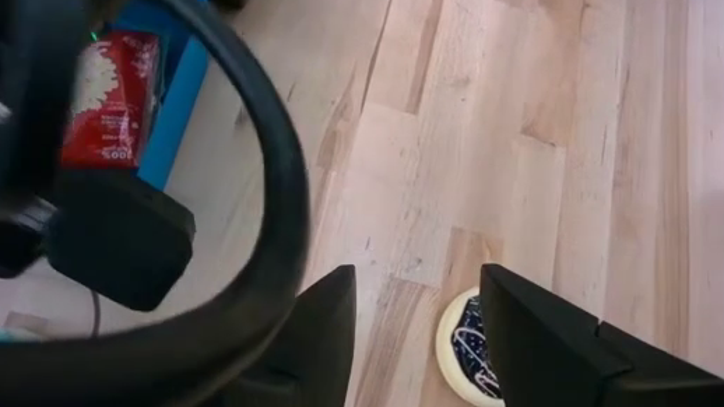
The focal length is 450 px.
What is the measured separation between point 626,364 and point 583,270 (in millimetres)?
324

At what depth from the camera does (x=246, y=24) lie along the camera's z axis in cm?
35.4

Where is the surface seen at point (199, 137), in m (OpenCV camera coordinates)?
(-0.116, -0.047, 0.326)

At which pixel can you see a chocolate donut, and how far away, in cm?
[467,351], 29.1 cm

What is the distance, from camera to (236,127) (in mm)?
333

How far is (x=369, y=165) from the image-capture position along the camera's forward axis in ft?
1.123

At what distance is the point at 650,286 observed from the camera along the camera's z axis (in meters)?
0.355

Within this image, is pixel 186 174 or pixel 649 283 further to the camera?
pixel 649 283

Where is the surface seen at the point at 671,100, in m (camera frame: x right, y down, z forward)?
(0.288, -0.096, 0.406)

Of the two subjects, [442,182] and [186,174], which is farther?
[442,182]

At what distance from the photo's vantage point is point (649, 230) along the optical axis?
1.208ft

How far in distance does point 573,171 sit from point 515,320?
326 millimetres

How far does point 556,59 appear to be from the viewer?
396 millimetres

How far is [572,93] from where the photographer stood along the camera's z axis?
390mm

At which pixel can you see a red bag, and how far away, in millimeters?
(111, 100), 294 millimeters

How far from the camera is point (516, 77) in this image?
0.384 meters

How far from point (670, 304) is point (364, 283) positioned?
252 mm

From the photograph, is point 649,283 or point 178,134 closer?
point 178,134

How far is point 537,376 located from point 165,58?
330 mm
